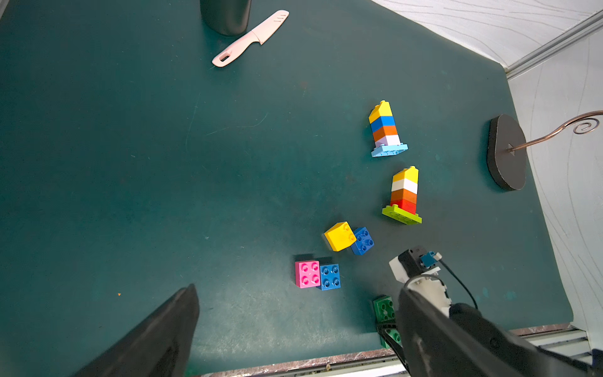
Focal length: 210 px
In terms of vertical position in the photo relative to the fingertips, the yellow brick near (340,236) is further up.
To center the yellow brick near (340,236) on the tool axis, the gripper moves 3 inches to the right and 5 inches down.
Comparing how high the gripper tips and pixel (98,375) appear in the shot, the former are higher.
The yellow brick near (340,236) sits 9 inches from the gripper's fingertips.
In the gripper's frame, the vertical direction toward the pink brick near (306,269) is down.
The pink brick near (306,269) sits 8 inches from the gripper's fingertips.
